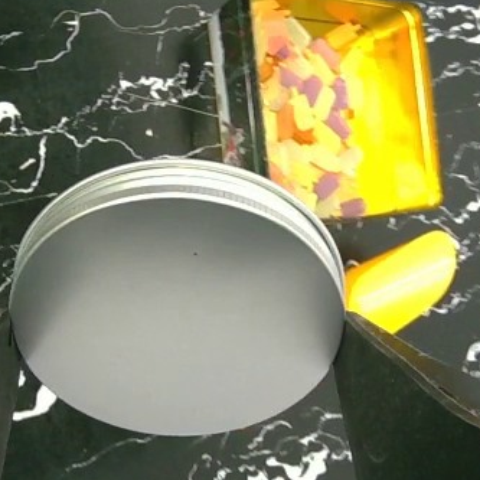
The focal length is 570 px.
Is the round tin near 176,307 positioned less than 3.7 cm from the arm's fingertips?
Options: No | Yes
Yes
